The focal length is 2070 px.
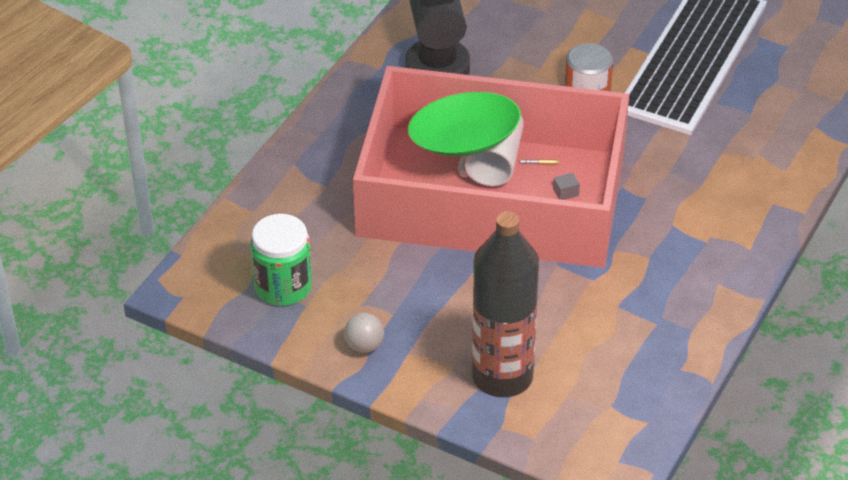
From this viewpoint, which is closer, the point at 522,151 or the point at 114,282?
the point at 522,151

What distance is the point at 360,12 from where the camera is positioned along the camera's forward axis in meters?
4.580

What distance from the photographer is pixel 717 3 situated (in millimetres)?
3504

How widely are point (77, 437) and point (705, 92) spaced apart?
129.5cm

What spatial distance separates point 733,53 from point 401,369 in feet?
2.835

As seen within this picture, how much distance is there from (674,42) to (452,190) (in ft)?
1.959

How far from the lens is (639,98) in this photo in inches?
131.44

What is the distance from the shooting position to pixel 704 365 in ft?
9.704

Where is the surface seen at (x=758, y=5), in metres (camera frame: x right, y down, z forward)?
(0.565, -0.396, 3.502)

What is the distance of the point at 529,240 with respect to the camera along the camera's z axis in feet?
10.110

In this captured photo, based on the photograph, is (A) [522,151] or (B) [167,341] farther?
(B) [167,341]

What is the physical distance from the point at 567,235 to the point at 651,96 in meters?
0.389

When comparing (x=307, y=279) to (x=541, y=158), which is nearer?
(x=307, y=279)

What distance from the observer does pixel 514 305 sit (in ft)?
9.132

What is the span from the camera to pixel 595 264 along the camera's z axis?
309.2cm

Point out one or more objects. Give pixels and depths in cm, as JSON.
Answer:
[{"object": "keyboard", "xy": [691, 61], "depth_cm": 339.7}, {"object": "jar", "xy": [281, 259], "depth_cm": 297.3}]

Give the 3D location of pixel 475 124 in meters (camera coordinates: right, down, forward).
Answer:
(0.079, -0.177, 3.184)

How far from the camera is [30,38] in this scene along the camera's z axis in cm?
381.0
